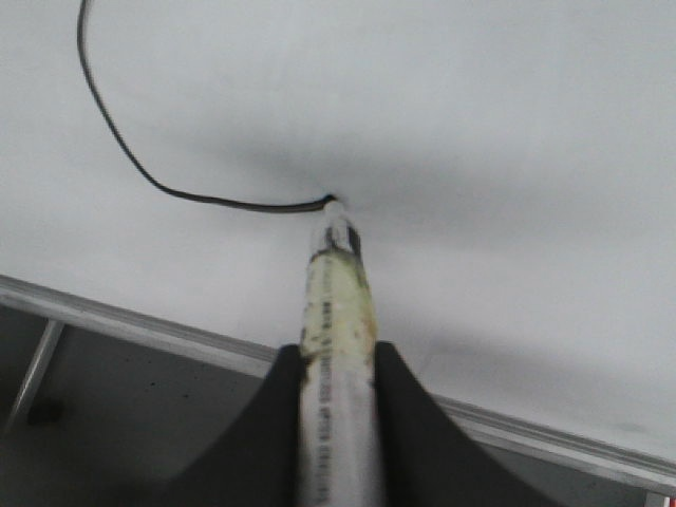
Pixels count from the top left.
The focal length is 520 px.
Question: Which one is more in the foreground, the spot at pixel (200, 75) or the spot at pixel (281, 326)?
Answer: The spot at pixel (200, 75)

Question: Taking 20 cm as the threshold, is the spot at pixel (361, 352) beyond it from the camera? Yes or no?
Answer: No

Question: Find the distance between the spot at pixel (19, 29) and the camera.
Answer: 16.0 cm

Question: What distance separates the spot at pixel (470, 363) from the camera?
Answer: 20.5 cm

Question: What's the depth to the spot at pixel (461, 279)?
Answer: 17.8 cm

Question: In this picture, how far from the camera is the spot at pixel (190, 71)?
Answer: 15.4 cm

